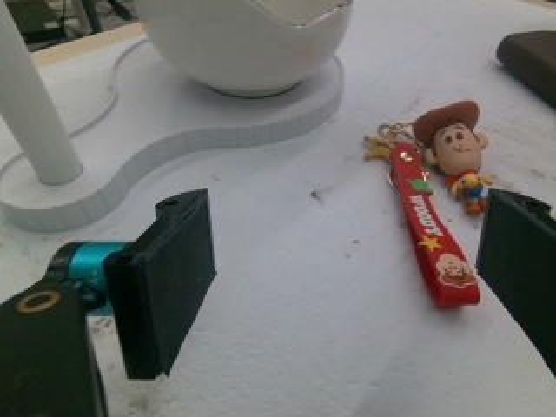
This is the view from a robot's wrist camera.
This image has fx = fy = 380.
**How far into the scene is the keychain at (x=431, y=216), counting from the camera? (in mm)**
183 millimetres

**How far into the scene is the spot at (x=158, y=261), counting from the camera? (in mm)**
75 millimetres

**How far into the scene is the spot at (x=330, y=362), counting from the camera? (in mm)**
143 millimetres

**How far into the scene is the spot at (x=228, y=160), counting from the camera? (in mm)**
227 millimetres

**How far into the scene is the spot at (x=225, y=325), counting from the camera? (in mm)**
154 millimetres

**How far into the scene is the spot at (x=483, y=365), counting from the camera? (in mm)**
141 millimetres

